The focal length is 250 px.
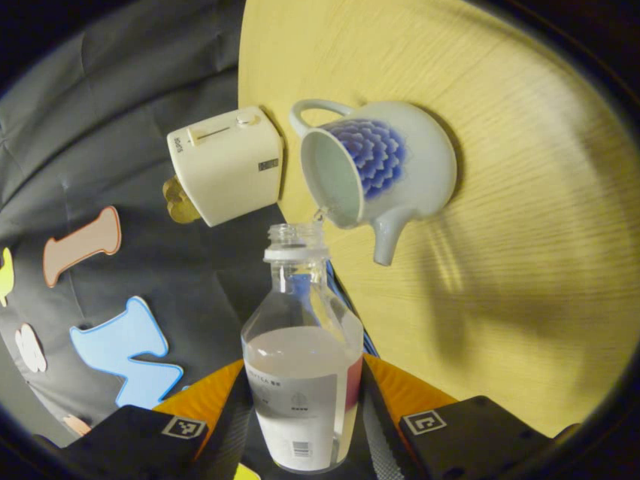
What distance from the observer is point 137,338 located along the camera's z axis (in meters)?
0.381

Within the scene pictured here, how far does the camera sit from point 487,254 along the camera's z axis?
13.2 cm

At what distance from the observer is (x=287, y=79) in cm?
23.7

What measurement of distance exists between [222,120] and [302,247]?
307 millimetres

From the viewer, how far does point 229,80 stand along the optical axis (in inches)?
20.74

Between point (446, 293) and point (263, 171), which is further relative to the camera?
point (263, 171)

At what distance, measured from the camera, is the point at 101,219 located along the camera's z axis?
0.436 metres

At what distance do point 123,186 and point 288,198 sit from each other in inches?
18.31

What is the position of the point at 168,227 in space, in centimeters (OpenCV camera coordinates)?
(-35.2, -3.9, 48.3)

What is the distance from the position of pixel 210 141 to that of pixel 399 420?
369 mm

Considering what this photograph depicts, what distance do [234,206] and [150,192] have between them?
290 mm

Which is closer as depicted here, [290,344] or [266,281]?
[290,344]

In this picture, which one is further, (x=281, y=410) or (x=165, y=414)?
(x=281, y=410)

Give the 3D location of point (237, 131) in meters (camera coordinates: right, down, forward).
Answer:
(-0.114, -0.180, 0.298)

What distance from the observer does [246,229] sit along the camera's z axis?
532 millimetres

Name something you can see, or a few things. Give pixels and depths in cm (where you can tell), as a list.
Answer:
- clear water bottle (301,356)
- white teapot (374,168)
- toaster (225,165): 30.1 cm
- wooden table (529,206)

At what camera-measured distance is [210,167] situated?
0.291 m

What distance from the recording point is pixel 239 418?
0.076 metres
